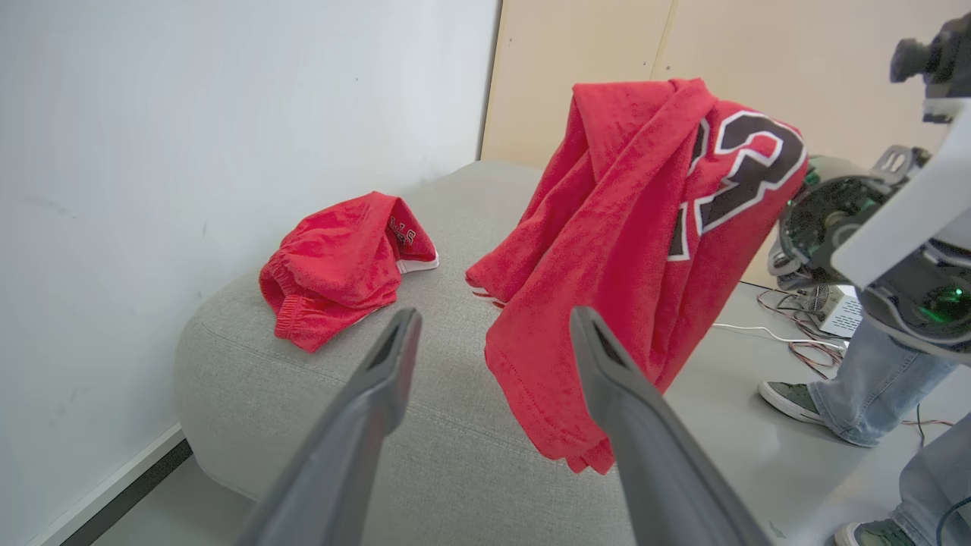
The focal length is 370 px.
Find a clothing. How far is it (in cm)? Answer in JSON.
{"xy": [359, 243], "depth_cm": 37.5}
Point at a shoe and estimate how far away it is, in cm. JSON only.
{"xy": [784, 395], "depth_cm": 85.9}
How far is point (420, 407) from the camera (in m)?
0.346
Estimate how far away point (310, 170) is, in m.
0.677
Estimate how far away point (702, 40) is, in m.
1.120
